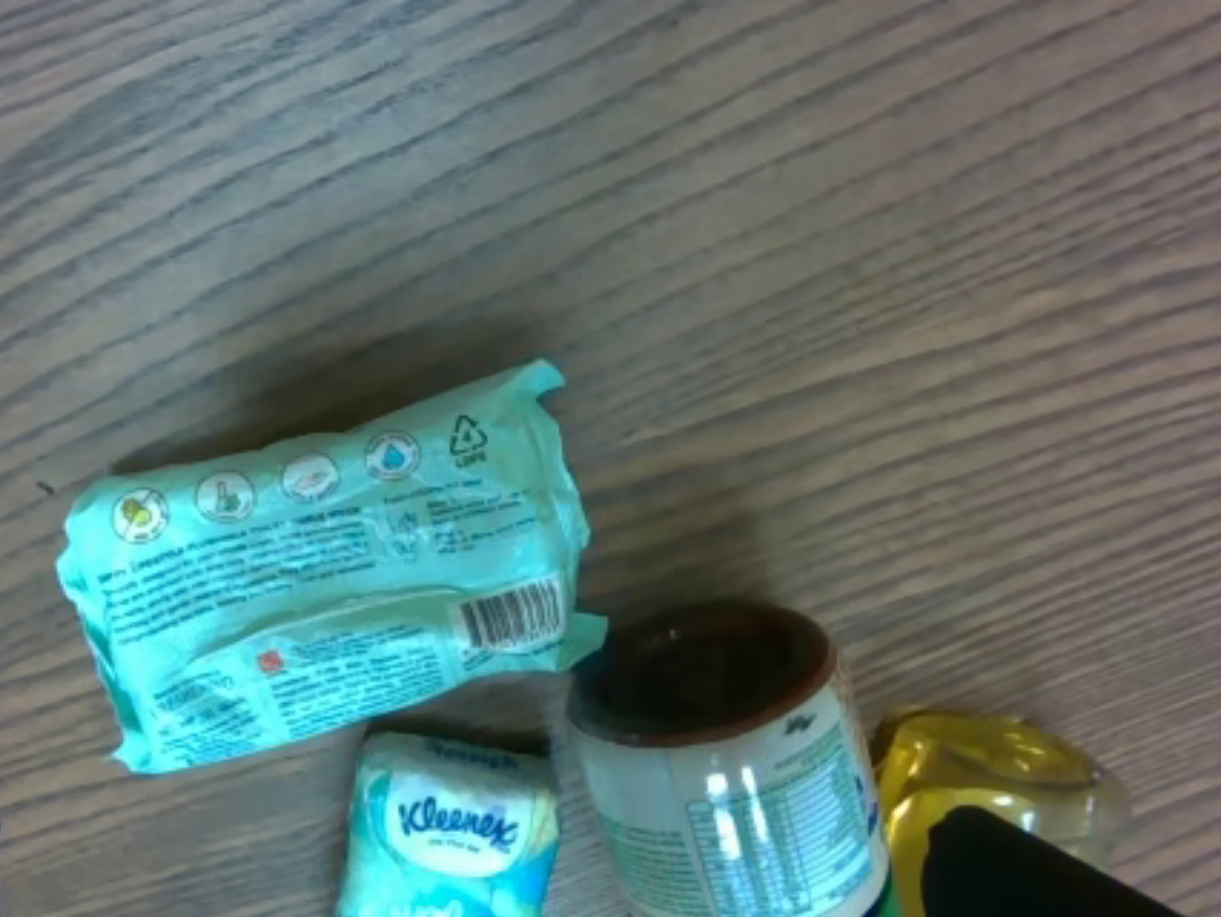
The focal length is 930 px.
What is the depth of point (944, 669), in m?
0.26
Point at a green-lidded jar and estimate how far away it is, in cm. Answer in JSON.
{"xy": [715, 726], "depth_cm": 19.4}
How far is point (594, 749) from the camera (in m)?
0.21
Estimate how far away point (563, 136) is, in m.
0.22
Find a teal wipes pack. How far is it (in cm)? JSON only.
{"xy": [454, 821], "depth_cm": 23.1}
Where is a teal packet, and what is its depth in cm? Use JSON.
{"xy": [322, 574], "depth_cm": 21.9}
